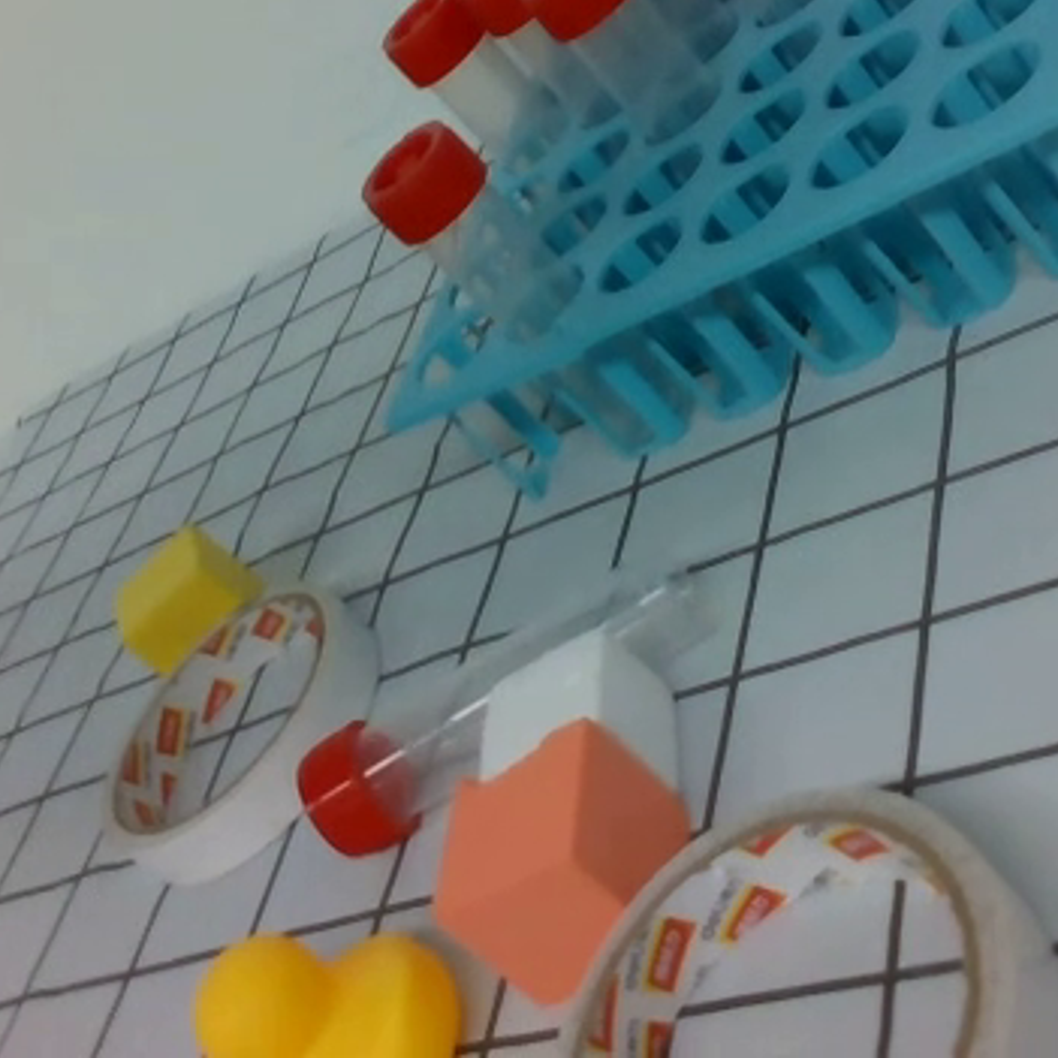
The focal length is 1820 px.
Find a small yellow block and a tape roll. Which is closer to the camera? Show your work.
Small yellow block: pixel (191, 583), depth ≈ 56.3 cm
Tape roll: pixel (191, 818), depth ≈ 48.9 cm
Compare the depths: 48.9 < 56.3
Closer: tape roll
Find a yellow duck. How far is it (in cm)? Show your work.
Position in the image: (272, 999)
Edge pixels: (200, 996), (456, 996)
Size in the image = 456 - 200 = 256 px
Actual size ≈ 5.2 cm
Depth = focal length * actual size / size in the image = 1820 * 5.2 / 256 = 37.0 cm
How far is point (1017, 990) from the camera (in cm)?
27.7
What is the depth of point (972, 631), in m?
0.356
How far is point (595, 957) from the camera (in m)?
0.349
